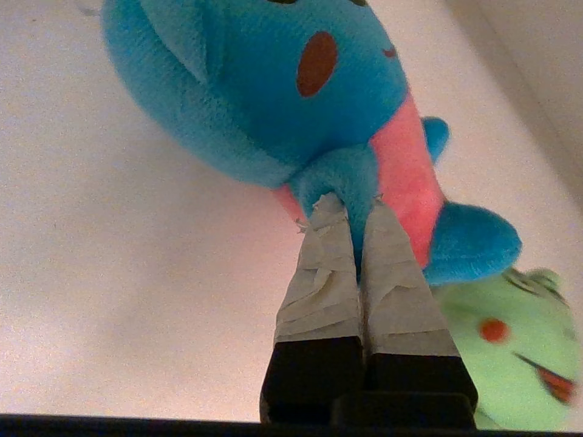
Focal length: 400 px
the blue plush toy at 263,79 depth from viewpoint: 13.2 cm.
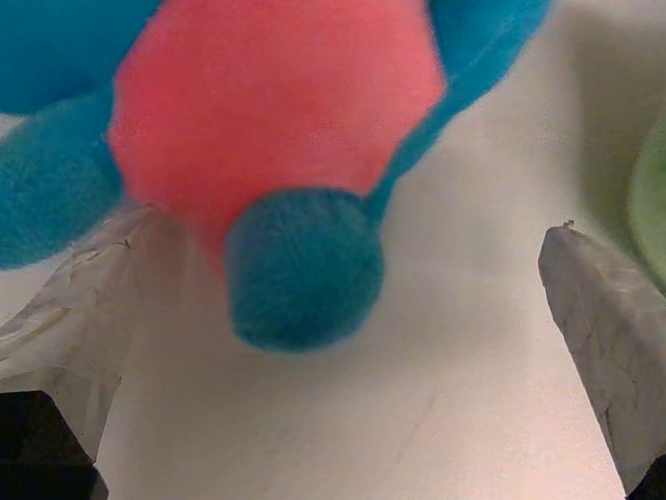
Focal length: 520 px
pixel 452,240 depth from viewpoint: 18.5 cm.
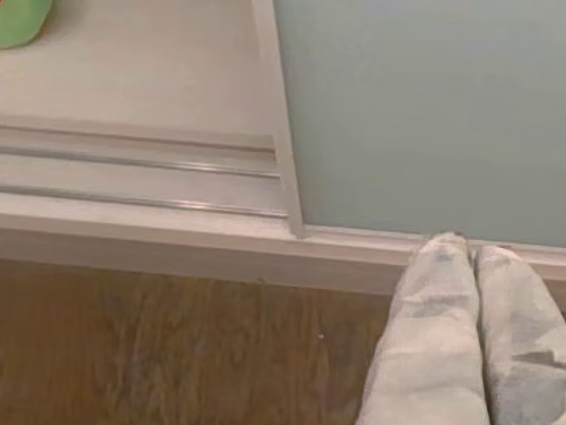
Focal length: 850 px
pixel 119,291 depth from viewpoint: 79.1 cm.
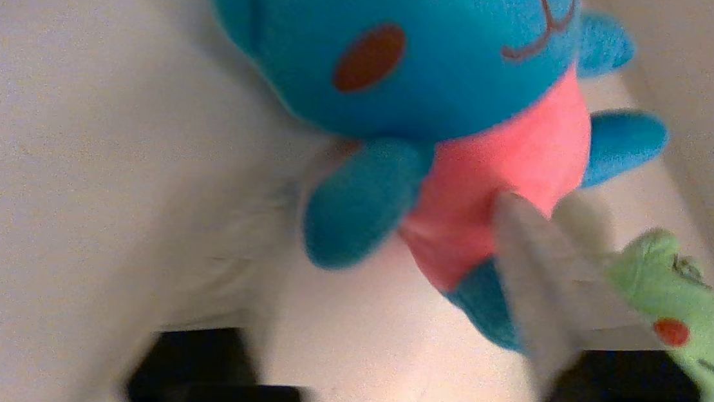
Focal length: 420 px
the green frog at 684,310 depth from viewpoint: 20.0 cm.
